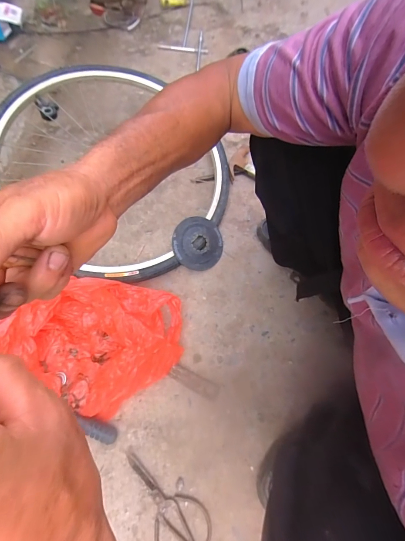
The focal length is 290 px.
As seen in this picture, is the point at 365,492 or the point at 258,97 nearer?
the point at 365,492

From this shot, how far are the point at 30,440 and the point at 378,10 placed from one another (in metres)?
0.34

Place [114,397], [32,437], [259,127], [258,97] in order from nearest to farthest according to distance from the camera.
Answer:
[32,437] → [258,97] → [259,127] → [114,397]

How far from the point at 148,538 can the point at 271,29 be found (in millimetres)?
1542

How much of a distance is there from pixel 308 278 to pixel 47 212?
0.42 meters

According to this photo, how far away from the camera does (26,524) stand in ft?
0.38

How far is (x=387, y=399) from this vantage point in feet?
0.91

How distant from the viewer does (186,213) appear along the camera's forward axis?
76.3cm

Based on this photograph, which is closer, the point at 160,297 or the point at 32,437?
the point at 32,437

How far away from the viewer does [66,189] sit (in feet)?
0.60

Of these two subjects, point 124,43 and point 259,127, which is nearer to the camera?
point 259,127

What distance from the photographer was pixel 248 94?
29.1cm

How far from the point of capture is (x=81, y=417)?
1.899 feet

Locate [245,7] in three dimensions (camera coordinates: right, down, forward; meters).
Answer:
(0.181, -1.092, 1.091)

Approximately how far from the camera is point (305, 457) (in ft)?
0.98

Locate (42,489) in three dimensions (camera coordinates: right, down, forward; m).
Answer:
(-0.063, 0.085, 0.121)

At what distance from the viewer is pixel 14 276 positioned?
7.87 inches

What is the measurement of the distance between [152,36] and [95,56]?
0.23 meters

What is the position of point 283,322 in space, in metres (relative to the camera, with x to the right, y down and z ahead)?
(0.187, 0.115, 0.683)

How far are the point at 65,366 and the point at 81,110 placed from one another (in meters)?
0.72

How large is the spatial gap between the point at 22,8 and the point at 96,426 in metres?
1.43

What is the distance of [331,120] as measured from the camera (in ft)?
0.84

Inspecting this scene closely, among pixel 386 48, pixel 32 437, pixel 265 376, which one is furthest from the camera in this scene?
pixel 265 376
